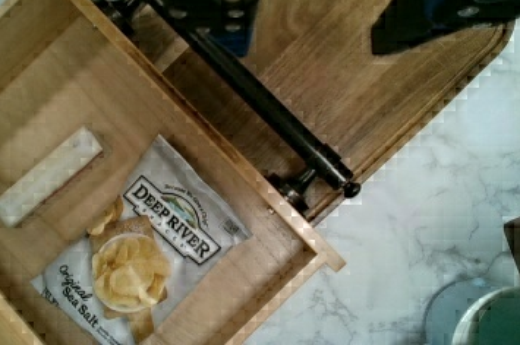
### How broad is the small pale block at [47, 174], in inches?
Roughly 1.2 inches.

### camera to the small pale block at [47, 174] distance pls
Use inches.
Roughly 16.5 inches.

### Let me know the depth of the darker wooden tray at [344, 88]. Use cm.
Roughly 45.6 centimetres.

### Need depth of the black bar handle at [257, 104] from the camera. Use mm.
Roughly 392 millimetres.

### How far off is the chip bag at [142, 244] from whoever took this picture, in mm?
Roughly 407 millimetres.

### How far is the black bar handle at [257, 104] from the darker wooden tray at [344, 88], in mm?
Roughly 116 millimetres.

